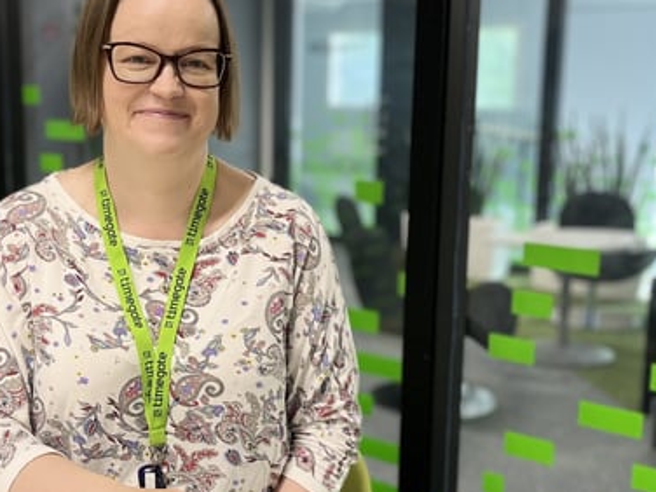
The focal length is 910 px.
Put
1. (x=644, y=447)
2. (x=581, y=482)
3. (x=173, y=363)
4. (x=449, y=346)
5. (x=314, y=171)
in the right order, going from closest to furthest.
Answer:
(x=173, y=363)
(x=449, y=346)
(x=644, y=447)
(x=581, y=482)
(x=314, y=171)

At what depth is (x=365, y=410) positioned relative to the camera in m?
2.21

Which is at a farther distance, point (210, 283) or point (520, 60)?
point (520, 60)

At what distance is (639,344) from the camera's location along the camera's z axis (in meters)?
3.05

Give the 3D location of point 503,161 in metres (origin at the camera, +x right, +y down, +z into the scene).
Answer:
(0.91, -0.44, 4.84)

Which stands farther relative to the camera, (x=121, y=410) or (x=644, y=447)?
(x=644, y=447)

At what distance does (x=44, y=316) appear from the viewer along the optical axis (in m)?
1.40

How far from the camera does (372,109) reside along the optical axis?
14.0ft

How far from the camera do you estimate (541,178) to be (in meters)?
4.63

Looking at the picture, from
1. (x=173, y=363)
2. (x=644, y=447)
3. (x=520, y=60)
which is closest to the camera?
(x=173, y=363)

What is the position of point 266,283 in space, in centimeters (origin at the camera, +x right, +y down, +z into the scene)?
(-10, 6, 147)

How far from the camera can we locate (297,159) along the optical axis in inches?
165

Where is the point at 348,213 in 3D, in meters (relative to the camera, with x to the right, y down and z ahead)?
(0.08, -0.13, 3.72)

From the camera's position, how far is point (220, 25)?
58.8 inches

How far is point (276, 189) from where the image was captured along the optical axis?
1.61 meters

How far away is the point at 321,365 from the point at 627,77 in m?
3.64

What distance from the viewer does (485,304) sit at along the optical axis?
82.8 inches

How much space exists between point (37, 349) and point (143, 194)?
299 mm

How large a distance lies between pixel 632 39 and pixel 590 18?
1.46 ft

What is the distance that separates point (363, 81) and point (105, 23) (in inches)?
125

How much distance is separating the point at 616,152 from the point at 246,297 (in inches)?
118

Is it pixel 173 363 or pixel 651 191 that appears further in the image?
pixel 651 191

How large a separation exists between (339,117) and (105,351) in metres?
3.18
